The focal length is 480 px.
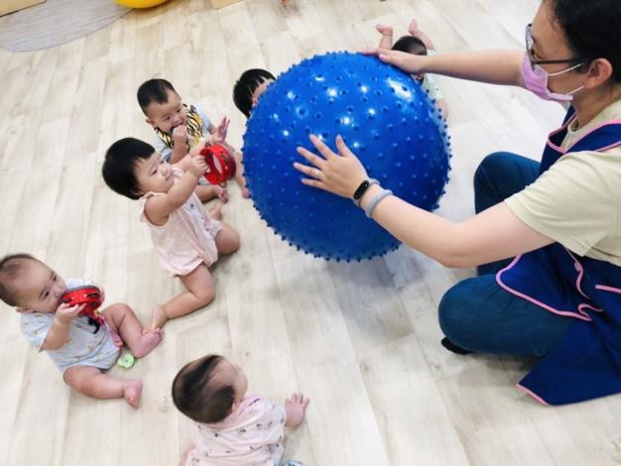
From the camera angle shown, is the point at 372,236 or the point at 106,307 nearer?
the point at 372,236

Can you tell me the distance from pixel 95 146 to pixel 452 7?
215 centimetres

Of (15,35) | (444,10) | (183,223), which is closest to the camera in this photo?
(183,223)

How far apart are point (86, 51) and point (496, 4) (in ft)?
9.41

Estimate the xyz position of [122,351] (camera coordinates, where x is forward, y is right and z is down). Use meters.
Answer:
(1.72, -0.67, 0.42)

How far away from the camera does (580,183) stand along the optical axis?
884 mm

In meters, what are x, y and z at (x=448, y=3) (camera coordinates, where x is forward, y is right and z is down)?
(2.77, 0.79, -1.31)

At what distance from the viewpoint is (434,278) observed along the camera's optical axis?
165 cm

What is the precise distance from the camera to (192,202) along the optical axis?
1.78 metres

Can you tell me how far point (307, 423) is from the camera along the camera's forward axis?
56.0 inches

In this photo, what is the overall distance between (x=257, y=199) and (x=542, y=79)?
0.79 meters

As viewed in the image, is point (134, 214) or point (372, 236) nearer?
point (372, 236)

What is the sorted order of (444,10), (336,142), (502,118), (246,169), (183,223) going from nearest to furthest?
1. (336,142)
2. (246,169)
3. (183,223)
4. (502,118)
5. (444,10)

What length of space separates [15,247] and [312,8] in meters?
2.22

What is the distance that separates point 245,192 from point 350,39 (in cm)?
122

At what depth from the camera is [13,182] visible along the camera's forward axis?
2645 millimetres

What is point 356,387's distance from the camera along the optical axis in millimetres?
1460

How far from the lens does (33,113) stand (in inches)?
124

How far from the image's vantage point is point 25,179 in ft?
8.66

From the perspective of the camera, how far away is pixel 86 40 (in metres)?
3.76

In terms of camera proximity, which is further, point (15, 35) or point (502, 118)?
point (15, 35)

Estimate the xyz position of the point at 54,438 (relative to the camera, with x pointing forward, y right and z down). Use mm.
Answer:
(1585, -840, 675)

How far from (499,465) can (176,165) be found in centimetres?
138
